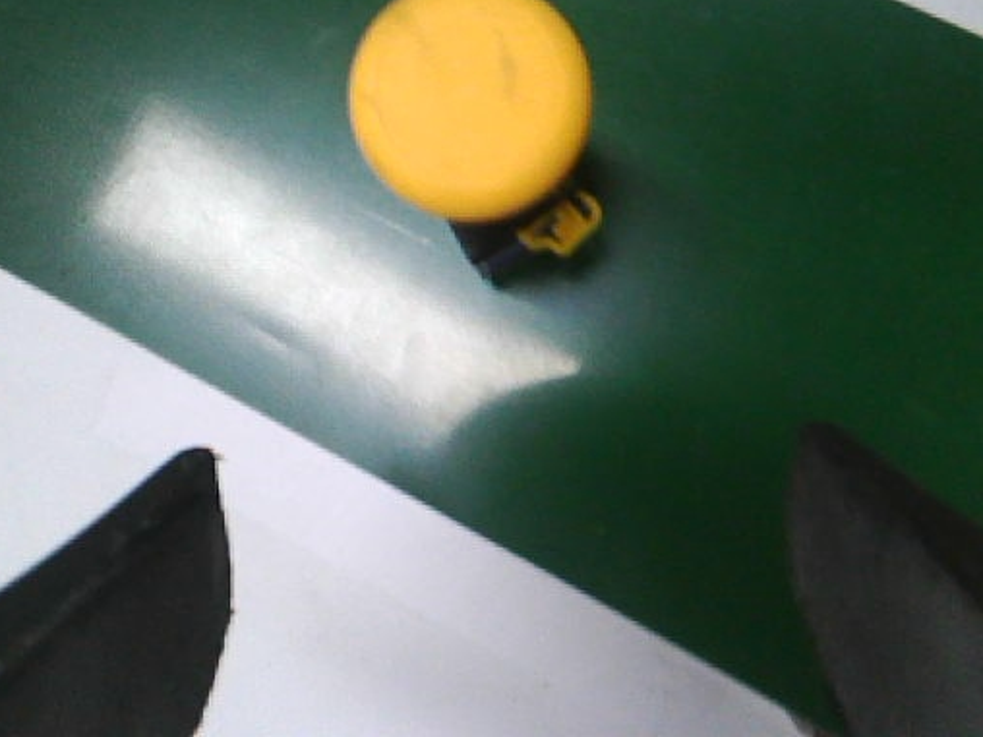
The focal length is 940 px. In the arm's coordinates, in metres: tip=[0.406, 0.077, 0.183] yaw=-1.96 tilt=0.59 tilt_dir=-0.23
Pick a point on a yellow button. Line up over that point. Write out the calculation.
Yellow button: pixel (471, 97)
Going straight down, the gripper lands at: (557, 488)
Gap right in the picture ≈ -0.005 m
Gap up in the picture ≈ 0.056 m
Picture right, in the arm's axes = (cos(yaw), sin(yaw)) = (cos(-1.96), sin(-1.96)) = (-0.379, -0.925)
Picture up, in the arm's axes = (-sin(yaw), cos(yaw)) = (0.925, -0.379)
Move = gap right * picture right + gap up * picture up = -0.005 * (-0.379, -0.925) + 0.056 * (0.925, -0.379) = (0.054, -0.017) m
Target = tip + move = (0.406, 0.077) + (0.054, -0.017) = (0.460, 0.060) m
Length of the move = sqrt(0.054^2 + (-0.017)^2) = 0.057 m
Lined up before the move (within 0.02 m)? 0.057 >= 0.02, so no
